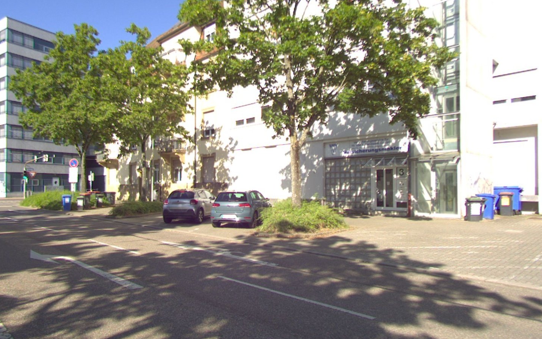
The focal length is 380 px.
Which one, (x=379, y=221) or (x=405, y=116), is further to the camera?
(x=379, y=221)

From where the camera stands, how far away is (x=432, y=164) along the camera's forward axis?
17.3 m

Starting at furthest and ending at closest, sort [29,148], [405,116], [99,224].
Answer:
[29,148]
[99,224]
[405,116]

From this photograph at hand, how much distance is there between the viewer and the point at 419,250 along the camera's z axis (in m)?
9.96

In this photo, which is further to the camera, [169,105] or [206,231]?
[169,105]

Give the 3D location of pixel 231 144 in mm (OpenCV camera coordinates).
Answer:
(-2790, -1684, 26332)

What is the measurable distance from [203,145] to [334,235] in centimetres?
1799

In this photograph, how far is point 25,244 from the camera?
9.59 meters

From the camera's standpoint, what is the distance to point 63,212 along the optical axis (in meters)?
23.7

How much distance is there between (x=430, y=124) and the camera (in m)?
19.2

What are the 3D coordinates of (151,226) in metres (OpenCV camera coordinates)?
(-5.12, 2.37, 15.66)

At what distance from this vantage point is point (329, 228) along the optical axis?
13320 millimetres

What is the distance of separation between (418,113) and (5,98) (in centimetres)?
6481

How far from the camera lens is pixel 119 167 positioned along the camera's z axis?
3843cm

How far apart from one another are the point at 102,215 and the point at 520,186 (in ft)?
71.4

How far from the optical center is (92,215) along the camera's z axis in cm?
2134

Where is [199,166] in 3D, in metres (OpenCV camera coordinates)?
(-5.56, -0.21, 28.80)

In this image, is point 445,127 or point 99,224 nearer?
point 99,224

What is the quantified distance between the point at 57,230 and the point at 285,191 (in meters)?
12.9

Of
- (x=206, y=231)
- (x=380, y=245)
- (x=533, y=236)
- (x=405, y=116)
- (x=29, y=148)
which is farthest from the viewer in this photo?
(x=29, y=148)

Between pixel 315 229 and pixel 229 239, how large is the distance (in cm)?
288

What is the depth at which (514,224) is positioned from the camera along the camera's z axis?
14.8 meters

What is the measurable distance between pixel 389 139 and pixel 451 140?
113 inches
